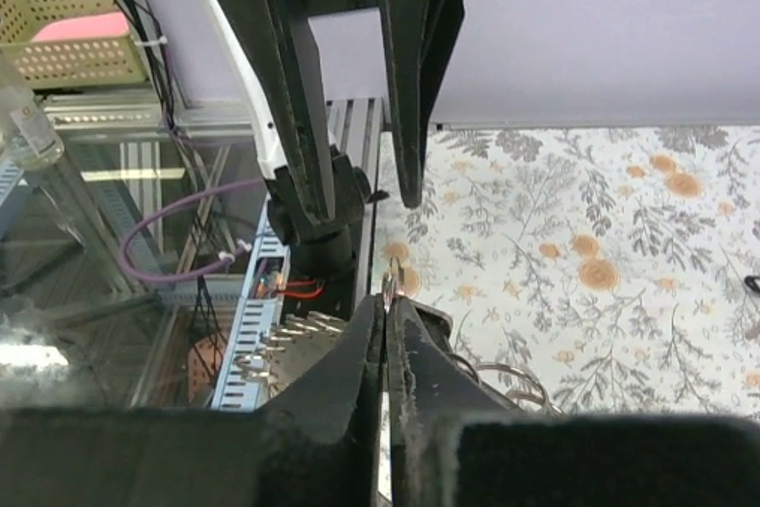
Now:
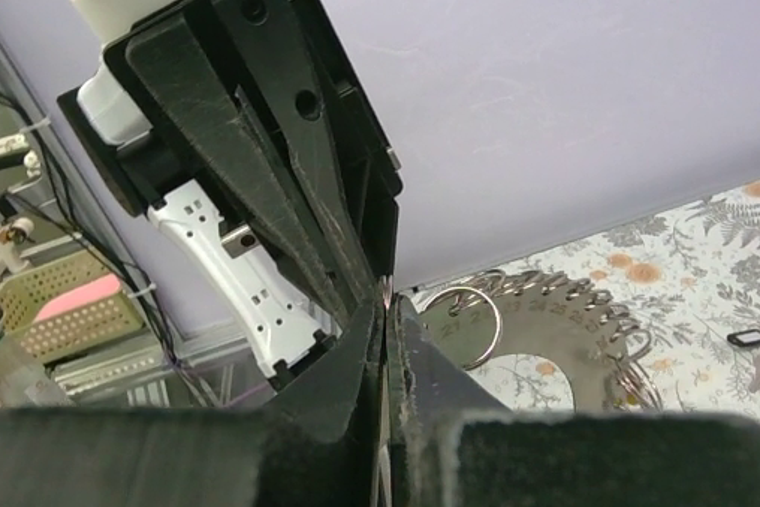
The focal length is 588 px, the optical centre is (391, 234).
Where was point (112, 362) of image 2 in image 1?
[108, 108]
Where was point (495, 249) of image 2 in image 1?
[538, 109]
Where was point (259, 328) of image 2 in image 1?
[269, 125]
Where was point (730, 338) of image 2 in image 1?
[747, 280]
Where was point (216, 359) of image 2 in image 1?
[215, 137]
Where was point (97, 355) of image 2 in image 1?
[93, 96]
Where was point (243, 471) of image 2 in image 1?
on the gripper
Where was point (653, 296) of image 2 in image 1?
[684, 212]
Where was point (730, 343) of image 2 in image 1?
[745, 284]
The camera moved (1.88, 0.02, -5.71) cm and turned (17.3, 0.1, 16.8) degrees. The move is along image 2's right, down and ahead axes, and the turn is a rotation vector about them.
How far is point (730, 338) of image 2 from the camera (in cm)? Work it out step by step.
Same point in image 1: (747, 280)
Lens distortion: small
With the camera's turn undone = (747, 280) rotated by (-17.3, -0.1, -16.8) degrees = (786, 352)
Disparity in x = 786 - 730 = 56 px
Pixels from centre = 786 - 391 = 395 px
Depth = (focal length × move right - pixels from centre × move ahead) / disparity = (588 × 1.88 - 395 × (-5.71)) / 56 = (1105.44 - (-2255.45)) / 56 = 3360.89 / 56 = 60.0 cm
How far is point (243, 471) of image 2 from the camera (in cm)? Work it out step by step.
Same point in image 1: it moves with the camera, so can't triangulate
Depth by eye ≈ 3.2 cm
